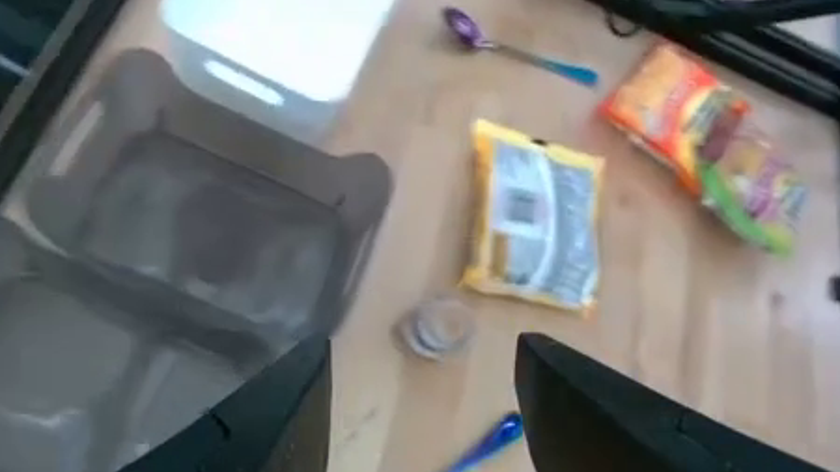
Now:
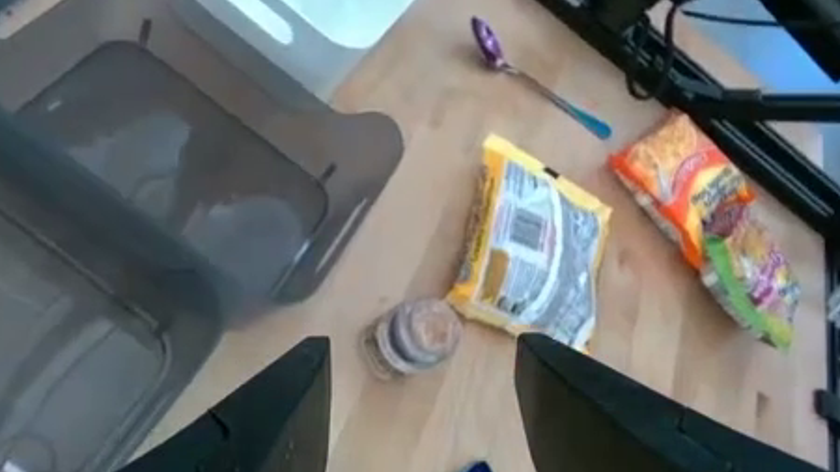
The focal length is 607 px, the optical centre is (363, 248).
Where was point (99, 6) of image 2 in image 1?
[120, 115]
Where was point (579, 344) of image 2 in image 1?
[586, 296]
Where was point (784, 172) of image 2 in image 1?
[786, 66]
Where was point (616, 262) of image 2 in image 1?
[617, 204]
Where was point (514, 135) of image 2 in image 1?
[501, 112]
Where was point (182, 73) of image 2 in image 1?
[198, 143]
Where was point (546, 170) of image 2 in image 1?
[534, 141]
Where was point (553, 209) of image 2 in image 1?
[544, 181]
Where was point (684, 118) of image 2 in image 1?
[668, 47]
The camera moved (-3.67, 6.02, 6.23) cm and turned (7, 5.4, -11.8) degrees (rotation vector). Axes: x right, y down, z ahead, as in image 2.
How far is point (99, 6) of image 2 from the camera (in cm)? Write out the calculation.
In image 1: (120, 115)
Lens distortion: small
Without the rotation = (120, 115) rotated by (-7, -5.4, 11.8) degrees = (84, 134)
Disparity in y = 134 - 6 = 128 px
Pixels from centre = 134 - 248 = -114 px
Depth = (focal length * move down - pixels from centre * move ahead) / disparity = (607 * 6.02 - (-114) * 6.23) / 128 = (3654.14 - (-710.22)) / 128 = 4364.36 / 128 = 34.1 cm
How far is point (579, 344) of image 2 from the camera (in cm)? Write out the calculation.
In image 1: (586, 296)
Lens distortion: small
Without the rotation = (586, 296) rotated by (-7, -5.4, 11.8) degrees = (506, 408)
Disparity in x = 506 - 579 = -73 px
Pixels from centre = 506 - 363 = 143 px
Depth = (focal length * move right - pixels from centre * move ahead) / disparity = (607 * (-3.67) - 143 * 6.23) / (-73) = (-2227.69 - 890.89) / (-73) = -3118.58 / (-73) = 42.7 cm
